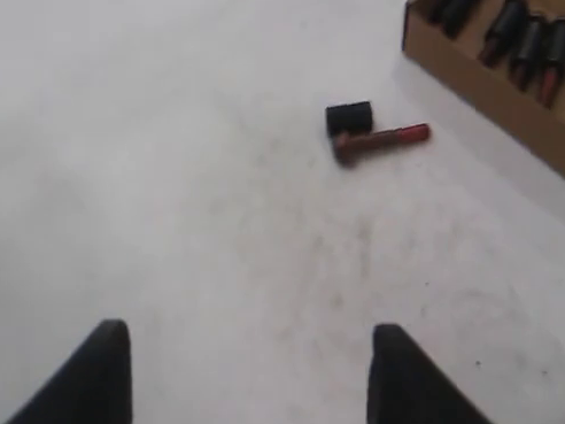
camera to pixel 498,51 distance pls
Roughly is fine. approx. 38 cm
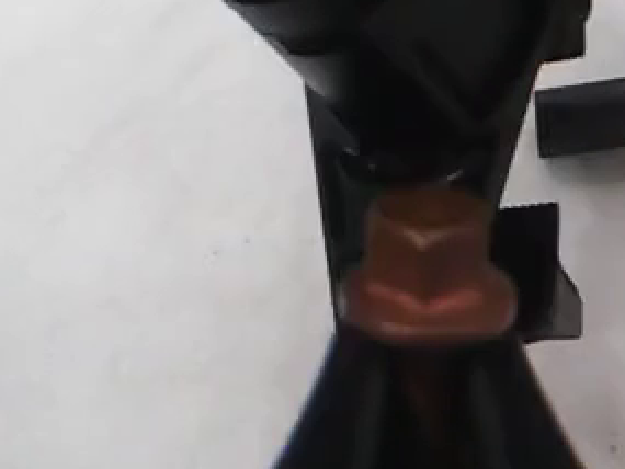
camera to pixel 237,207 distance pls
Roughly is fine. approx. 34 cm
